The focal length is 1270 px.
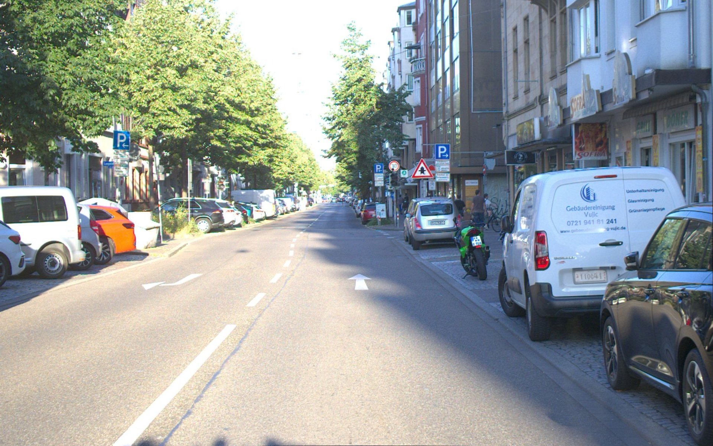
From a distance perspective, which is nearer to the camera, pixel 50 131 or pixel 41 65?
pixel 41 65

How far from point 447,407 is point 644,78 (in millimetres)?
19656

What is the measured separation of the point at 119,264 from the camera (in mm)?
31590

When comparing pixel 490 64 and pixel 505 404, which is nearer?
pixel 505 404

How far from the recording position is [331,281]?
25465 millimetres

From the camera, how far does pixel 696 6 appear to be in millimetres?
23643

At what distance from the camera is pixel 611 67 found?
31256 mm

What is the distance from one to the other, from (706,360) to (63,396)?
5.18m

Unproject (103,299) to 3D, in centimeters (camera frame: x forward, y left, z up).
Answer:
(2051, 405, -130)

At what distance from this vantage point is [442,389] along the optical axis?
10.6 metres

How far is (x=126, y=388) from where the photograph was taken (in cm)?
1061

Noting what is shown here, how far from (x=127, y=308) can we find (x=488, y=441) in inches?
429

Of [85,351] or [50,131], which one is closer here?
[85,351]

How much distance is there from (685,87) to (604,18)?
9488 millimetres

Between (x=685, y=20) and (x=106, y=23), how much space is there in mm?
15106

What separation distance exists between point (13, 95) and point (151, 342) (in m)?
19.3

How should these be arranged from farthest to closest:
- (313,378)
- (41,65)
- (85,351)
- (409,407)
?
(41,65)
(85,351)
(313,378)
(409,407)

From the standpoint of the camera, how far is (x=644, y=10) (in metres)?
27.8

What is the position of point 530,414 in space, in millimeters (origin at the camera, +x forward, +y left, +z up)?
(9439, -1306, -1445)

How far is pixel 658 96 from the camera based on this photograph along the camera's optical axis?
2329 cm

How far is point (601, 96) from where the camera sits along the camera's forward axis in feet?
90.6

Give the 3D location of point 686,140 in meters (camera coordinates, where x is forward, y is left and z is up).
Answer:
(25.29, -6.61, 1.54)

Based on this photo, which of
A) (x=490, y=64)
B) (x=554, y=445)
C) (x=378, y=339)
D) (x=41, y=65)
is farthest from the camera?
(x=490, y=64)
